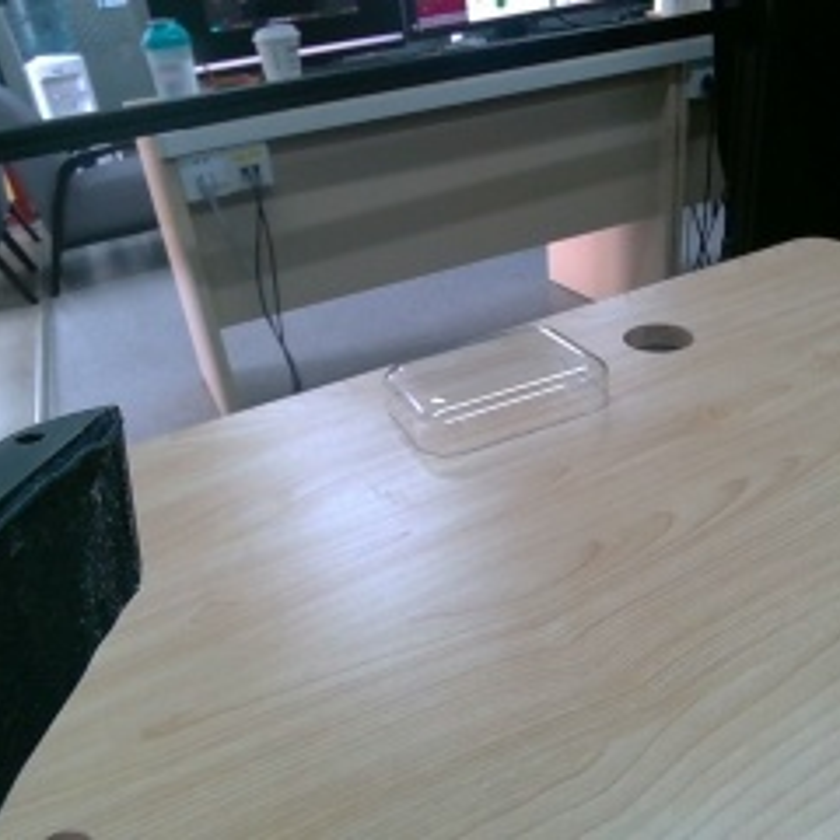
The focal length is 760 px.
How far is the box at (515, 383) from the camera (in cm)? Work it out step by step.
Physical span: about 13.8 cm
Edges: (398, 422), (598, 357)
Apparent span = sqrt((598 - 398)^2 + (422 - 357)^2) = 210 px
Depth = focal length * physical span / apparent span = 760 * 13.8 / 210 = 49.9 cm
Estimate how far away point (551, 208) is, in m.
1.776
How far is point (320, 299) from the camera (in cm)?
166.9
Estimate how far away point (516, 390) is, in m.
0.480
